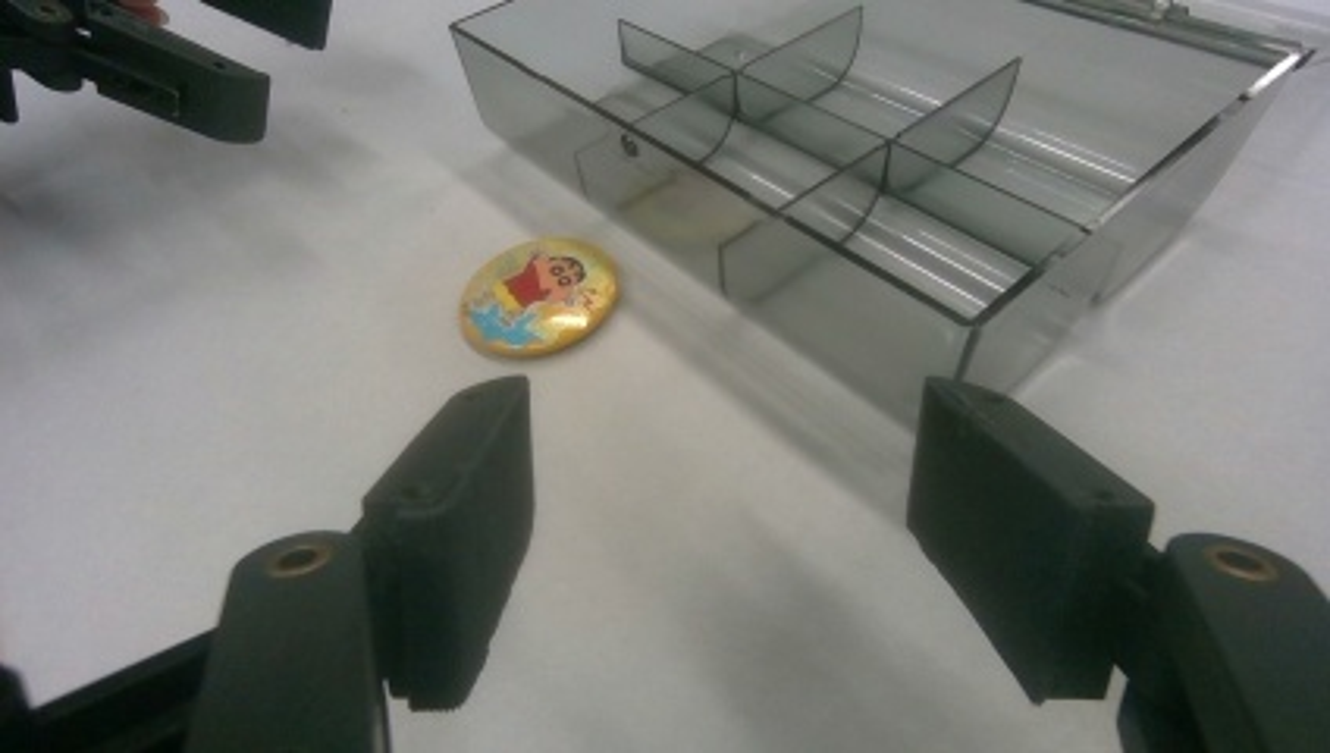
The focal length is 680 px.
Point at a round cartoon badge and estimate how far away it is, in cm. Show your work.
Location: (541, 293)
Edge pixels: (462, 298), (616, 298)
Size in the image = 616 - 462 = 154 px
Physical size ≈ 4.3 cm
Distance = focal length · physical size / size in the image = 680 · 4.3 / 154 = 19.0 cm
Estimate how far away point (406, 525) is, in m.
0.061
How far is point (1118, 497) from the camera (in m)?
0.062
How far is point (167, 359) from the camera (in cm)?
18.9
